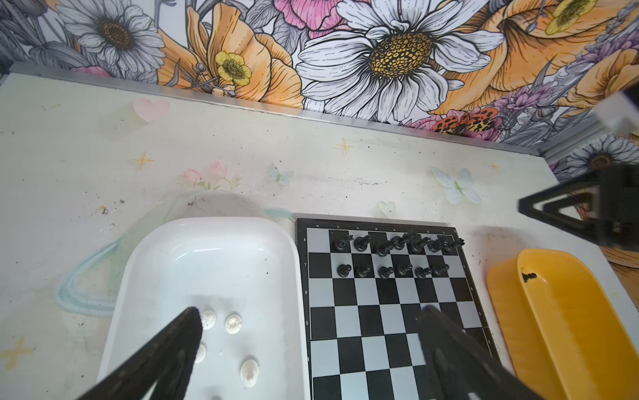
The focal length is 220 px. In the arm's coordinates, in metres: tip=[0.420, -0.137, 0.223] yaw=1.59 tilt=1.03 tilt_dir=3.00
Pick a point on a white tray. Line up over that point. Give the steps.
White tray: at (220, 264)
Where the gripper would land: (267, 333)
Offset right in the image ≈ -0.065 m
Offset up in the image ≈ 0.070 m
Image right, in the arm's axes = (cos(yaw), sin(yaw)) = (cos(1.59), sin(1.59)) = (-0.019, 1.000)
Image up, in the arm's axes = (-sin(yaw), cos(yaw)) = (-1.000, -0.019)
Move = offset right × image right + offset up × image up = -0.065 × (-0.019, 1.000) + 0.070 × (-1.000, -0.019) = (-0.069, -0.066) m
Goal = tip + move = (0.420, -0.137) + (-0.069, -0.066) = (0.351, -0.203) m
Length of the move = √((-0.069)² + (-0.066)²) = 0.095 m
Lined up before moving (within 0.02 m)? 0.095 ≥ 0.02, so no
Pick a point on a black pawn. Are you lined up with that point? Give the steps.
Black pawn: at (344, 268)
Where the gripper would land: (267, 333)
Offset right in the image ≈ 0.092 m
Offset up in the image ≈ 0.066 m
Image right, in the arm's axes = (cos(yaw), sin(yaw)) = (cos(1.59), sin(1.59)) = (-0.019, 1.000)
Image up, in the arm's axes = (-sin(yaw), cos(yaw)) = (-1.000, -0.019)
Move = offset right × image right + offset up × image up = 0.092 × (-0.019, 1.000) + 0.066 × (-1.000, -0.019) = (-0.068, 0.091) m
Goal = tip + move = (0.420, -0.137) + (-0.068, 0.091) = (0.352, -0.046) m
Length of the move = √((-0.068)² + 0.091²) = 0.114 m
Lined up (within 0.02 m)? 0.114 ≥ 0.02, so no
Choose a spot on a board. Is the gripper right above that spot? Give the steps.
Board: at (360, 313)
Where the gripper would land: (267, 333)
Offset right in the image ≈ 0.115 m
Offset up in the image ≈ 0.019 m
Image right, in the arm's axes = (cos(yaw), sin(yaw)) = (cos(1.59), sin(1.59)) = (-0.019, 1.000)
Image up, in the arm's axes = (-sin(yaw), cos(yaw)) = (-1.000, -0.019)
Move = offset right × image right + offset up × image up = 0.115 × (-0.019, 1.000) + 0.019 × (-1.000, -0.019) = (-0.021, 0.115) m
Goal = tip + move = (0.420, -0.137) + (-0.021, 0.115) = (0.399, -0.022) m
Length of the move = √((-0.021)² + 0.115²) = 0.117 m
Lined up (within 0.02 m)? 0.117 ≥ 0.02, so no
